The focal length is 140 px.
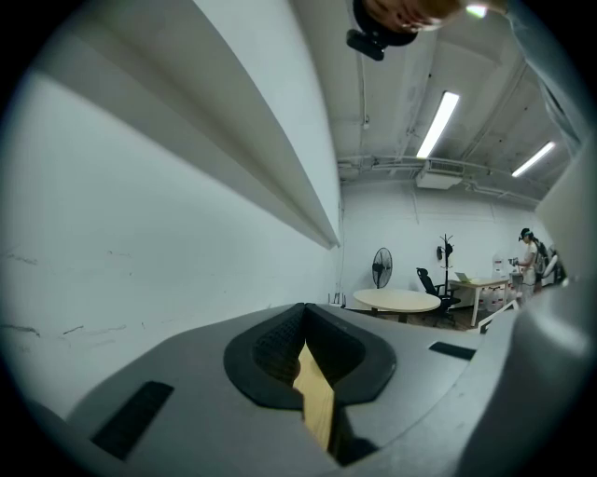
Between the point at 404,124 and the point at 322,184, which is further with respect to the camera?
the point at 404,124

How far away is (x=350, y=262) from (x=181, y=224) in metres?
2.996

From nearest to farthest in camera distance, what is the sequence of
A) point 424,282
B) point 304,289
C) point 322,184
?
point 322,184, point 304,289, point 424,282

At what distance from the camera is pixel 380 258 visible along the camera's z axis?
2.436 m

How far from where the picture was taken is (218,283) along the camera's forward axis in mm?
340

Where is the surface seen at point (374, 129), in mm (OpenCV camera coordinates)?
(1198, -1738, 1761)

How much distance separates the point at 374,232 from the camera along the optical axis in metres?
2.866

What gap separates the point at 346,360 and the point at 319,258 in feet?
4.983

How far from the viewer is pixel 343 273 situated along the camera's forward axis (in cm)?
285.7

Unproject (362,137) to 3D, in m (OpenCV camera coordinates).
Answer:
(1.022, -1.631, 1.892)

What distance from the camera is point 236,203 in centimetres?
39.9

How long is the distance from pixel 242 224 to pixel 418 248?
3.464 meters

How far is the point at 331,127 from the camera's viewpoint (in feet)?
5.888

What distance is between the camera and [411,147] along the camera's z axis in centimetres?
202.5

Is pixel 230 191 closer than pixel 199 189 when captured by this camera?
No

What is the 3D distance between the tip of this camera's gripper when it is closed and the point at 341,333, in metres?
0.045

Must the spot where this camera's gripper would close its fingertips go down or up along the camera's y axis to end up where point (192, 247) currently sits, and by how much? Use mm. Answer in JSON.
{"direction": "up", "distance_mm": 31}

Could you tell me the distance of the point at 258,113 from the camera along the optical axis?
267 millimetres

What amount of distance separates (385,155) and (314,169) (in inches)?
101.71

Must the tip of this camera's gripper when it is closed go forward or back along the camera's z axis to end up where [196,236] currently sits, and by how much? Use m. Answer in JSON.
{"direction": "forward", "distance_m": 0.169}

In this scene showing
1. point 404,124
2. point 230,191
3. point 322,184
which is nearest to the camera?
point 230,191

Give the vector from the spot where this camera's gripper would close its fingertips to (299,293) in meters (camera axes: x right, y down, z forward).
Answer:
(-0.005, 0.352, 0.856)

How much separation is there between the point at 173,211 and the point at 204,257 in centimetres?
13.0

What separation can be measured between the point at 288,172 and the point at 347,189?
10.276 ft

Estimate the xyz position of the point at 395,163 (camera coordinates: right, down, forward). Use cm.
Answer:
(201.7, -156.7, 243.8)

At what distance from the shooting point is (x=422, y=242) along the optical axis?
2.513 m
